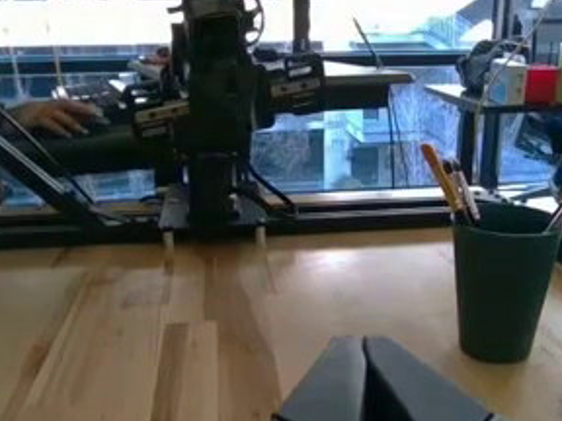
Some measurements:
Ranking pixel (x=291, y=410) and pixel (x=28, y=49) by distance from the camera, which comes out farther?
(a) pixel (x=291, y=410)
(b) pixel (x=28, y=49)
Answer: b
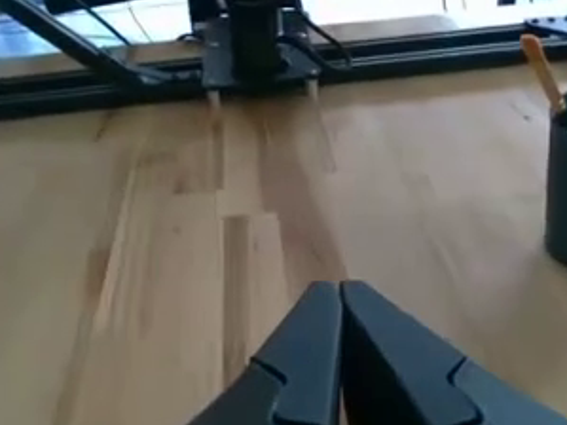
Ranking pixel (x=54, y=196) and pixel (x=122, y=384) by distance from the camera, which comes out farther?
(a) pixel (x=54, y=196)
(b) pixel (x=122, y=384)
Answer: a
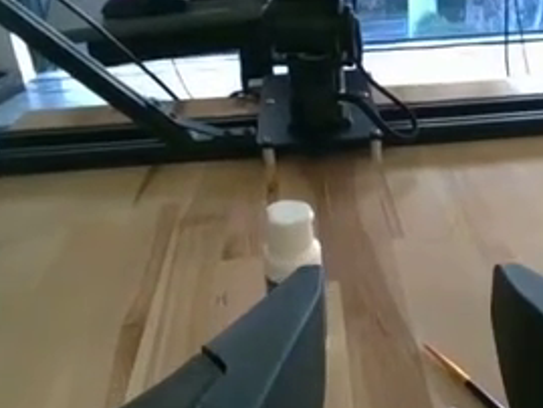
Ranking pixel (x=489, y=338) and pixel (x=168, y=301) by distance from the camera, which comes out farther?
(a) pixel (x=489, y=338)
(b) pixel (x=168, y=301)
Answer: b
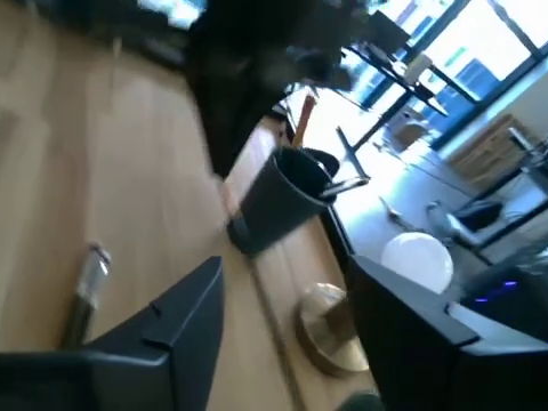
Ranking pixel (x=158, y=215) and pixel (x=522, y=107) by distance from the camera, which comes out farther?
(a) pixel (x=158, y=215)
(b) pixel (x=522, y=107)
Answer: b
